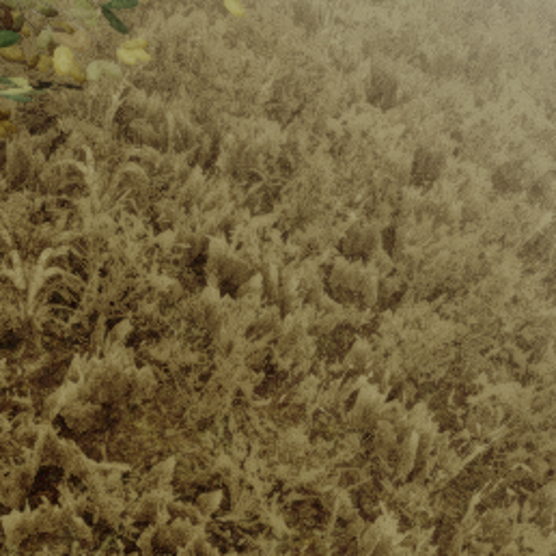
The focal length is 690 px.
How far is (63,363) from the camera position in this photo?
146 inches

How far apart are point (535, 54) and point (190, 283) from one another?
190 inches

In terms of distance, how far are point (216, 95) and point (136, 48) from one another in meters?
2.24

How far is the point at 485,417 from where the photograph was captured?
392 cm

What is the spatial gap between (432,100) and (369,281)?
1.94 metres

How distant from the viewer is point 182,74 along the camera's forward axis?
192 inches

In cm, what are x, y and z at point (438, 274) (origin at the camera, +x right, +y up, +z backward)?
(105, 2, -436)

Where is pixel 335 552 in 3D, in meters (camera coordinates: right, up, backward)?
(0.30, -1.31, -3.40)

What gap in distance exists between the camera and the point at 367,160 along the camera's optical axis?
440 centimetres

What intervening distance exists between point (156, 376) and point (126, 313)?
0.35 metres

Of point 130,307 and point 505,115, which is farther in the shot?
point 505,115

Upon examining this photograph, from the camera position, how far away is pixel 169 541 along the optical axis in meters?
3.19

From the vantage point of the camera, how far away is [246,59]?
16.8 feet

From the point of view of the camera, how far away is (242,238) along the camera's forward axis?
4099 mm

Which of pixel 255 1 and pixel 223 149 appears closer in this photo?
pixel 223 149

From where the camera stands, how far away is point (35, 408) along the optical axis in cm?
354

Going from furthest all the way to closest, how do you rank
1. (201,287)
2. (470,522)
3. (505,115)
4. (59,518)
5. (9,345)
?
1. (505,115)
2. (201,287)
3. (9,345)
4. (470,522)
5. (59,518)

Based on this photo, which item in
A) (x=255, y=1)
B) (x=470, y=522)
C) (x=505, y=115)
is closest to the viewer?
(x=470, y=522)

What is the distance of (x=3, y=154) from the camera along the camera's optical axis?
174 inches

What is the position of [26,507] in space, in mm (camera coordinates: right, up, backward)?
(-940, -892, -3054)

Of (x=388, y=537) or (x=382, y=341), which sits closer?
(x=388, y=537)

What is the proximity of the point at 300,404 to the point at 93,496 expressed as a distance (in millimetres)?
1150

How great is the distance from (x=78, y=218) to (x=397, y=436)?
6.69ft
